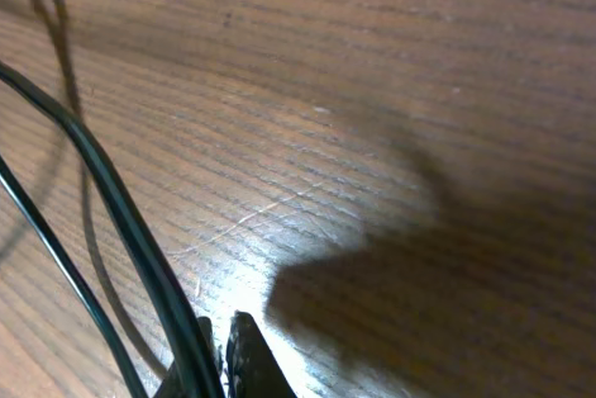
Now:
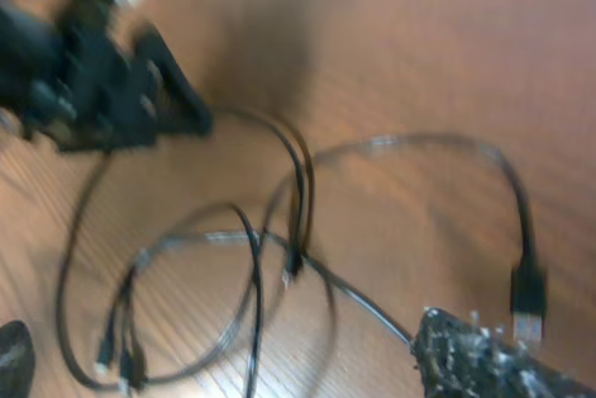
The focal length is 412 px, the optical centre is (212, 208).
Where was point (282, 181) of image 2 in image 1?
out of view
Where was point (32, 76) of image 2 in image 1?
out of view
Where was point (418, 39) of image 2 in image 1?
out of view
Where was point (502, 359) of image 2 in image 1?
on the gripper
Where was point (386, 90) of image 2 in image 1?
out of view
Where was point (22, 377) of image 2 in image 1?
on the gripper
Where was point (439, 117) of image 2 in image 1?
out of view
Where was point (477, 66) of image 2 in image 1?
out of view
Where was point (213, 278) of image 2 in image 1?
out of view
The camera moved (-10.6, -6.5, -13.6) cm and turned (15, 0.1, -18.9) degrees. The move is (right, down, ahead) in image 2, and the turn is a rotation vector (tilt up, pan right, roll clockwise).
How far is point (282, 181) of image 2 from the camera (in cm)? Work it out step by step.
Match in image 1: out of view, so can't triangulate
Estimated depth ≈ 32.4 cm
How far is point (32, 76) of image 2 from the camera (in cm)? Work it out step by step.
Match in image 1: out of view, so can't triangulate
Estimated depth ≈ 21.5 cm
